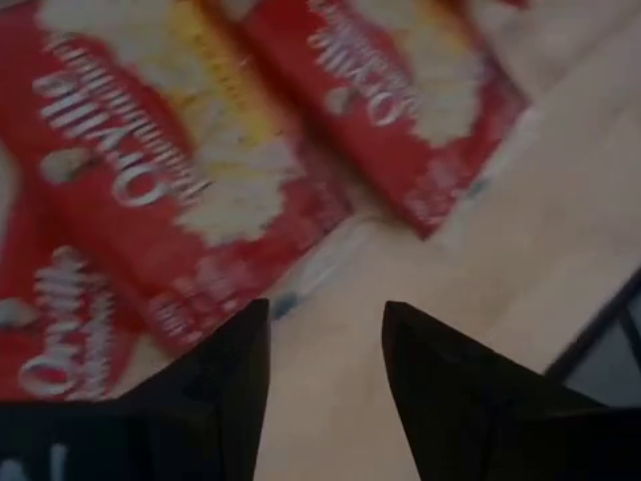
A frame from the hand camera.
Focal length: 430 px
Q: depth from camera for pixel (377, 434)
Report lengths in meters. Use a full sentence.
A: The distance from the camera to pixel (377, 434) is 0.239 m.
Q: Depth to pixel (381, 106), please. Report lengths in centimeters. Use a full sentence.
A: In camera coordinates, pixel (381, 106) has a depth of 20.2 cm.
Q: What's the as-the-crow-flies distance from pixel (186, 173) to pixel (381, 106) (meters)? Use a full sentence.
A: The real-world distance between pixel (186, 173) and pixel (381, 106) is approximately 0.096 m.
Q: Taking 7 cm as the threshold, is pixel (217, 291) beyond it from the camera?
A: yes
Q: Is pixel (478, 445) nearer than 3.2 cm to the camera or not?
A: no
